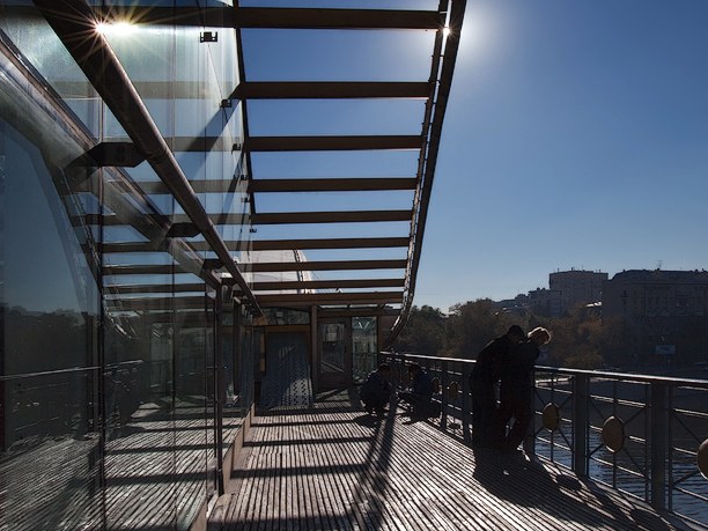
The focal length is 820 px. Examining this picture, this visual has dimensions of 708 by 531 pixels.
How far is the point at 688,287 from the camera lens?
58645 mm

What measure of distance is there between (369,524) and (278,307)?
42.4 ft

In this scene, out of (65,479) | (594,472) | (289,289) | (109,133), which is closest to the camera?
(65,479)

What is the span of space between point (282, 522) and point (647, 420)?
3.14 metres

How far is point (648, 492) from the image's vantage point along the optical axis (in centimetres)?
690

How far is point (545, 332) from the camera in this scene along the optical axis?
9433 mm

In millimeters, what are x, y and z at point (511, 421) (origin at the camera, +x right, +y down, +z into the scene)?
(2266, 2233, 11591)

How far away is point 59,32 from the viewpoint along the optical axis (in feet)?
6.68

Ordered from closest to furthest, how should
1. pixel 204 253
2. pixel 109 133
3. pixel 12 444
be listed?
pixel 12 444 < pixel 109 133 < pixel 204 253

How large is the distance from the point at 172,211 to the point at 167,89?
72cm

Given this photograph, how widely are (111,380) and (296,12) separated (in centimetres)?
567

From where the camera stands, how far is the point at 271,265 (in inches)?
553

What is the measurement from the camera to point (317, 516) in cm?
701

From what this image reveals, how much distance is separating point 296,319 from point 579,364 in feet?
63.0

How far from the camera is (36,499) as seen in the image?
1.91 m

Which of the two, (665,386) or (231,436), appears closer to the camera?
(665,386)

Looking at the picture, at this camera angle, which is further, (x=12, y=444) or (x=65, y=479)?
(x=65, y=479)

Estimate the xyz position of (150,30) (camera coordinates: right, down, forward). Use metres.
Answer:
(-0.88, -1.02, 3.62)

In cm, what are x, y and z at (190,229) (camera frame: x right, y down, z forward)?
(-103, -23, 528)

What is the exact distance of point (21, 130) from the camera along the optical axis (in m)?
1.81

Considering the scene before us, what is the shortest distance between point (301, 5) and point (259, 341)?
13.0m

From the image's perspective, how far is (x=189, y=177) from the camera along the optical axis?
488 cm

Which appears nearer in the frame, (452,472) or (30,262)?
(30,262)
